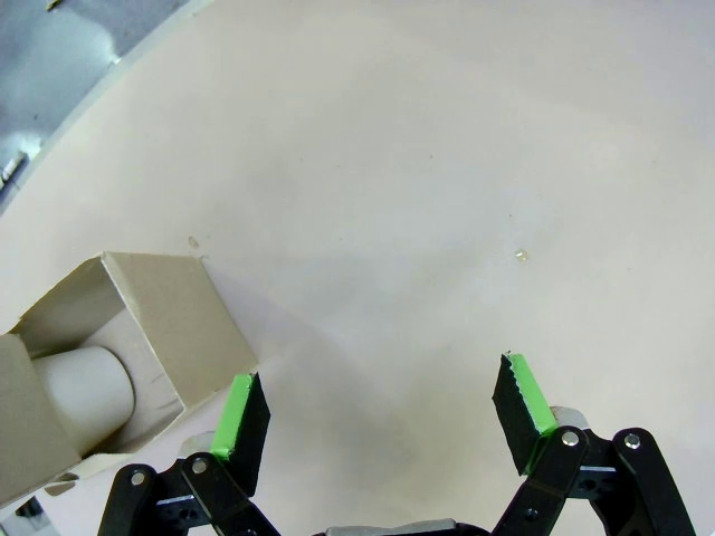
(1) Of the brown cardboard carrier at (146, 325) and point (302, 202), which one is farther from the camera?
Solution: point (302, 202)
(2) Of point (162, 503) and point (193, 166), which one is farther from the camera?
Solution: point (193, 166)
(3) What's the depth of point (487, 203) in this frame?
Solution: ~231 mm
